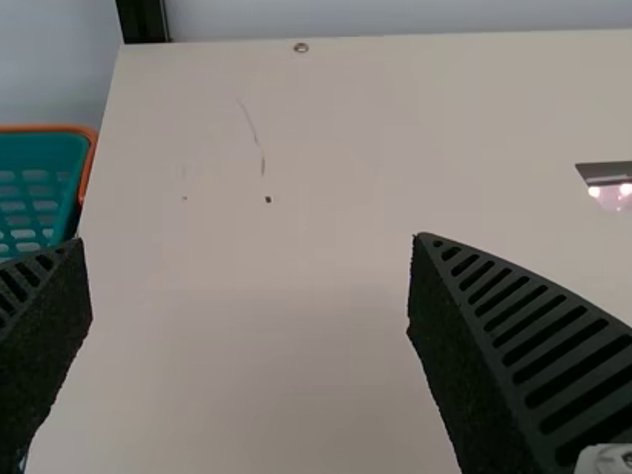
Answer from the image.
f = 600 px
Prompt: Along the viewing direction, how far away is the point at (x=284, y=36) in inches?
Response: 24.1

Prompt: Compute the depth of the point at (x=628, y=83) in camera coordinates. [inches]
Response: 21.0

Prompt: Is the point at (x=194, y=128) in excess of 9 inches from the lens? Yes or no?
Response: yes

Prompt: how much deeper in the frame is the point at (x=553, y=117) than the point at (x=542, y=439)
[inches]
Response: 16.4

